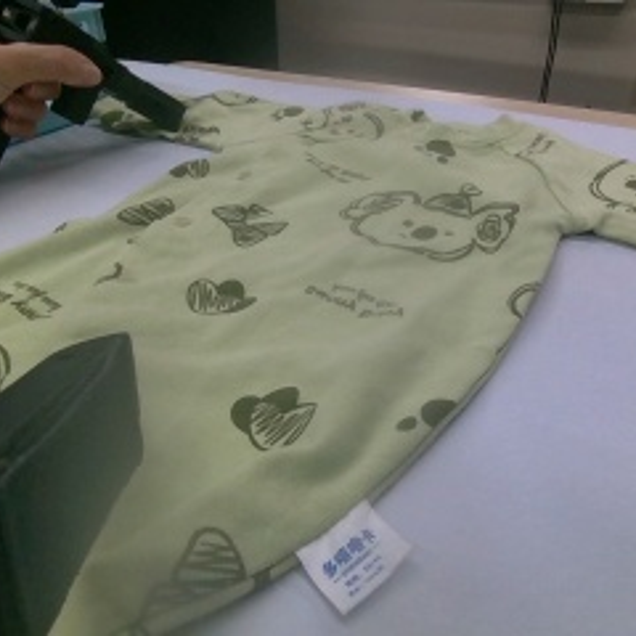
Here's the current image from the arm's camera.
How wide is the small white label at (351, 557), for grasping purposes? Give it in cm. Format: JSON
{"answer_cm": 2.4}
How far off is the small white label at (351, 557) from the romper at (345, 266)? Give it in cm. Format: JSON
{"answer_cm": 14.8}
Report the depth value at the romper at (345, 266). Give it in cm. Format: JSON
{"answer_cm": 27.2}
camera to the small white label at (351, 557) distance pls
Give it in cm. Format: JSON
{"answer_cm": 15.3}
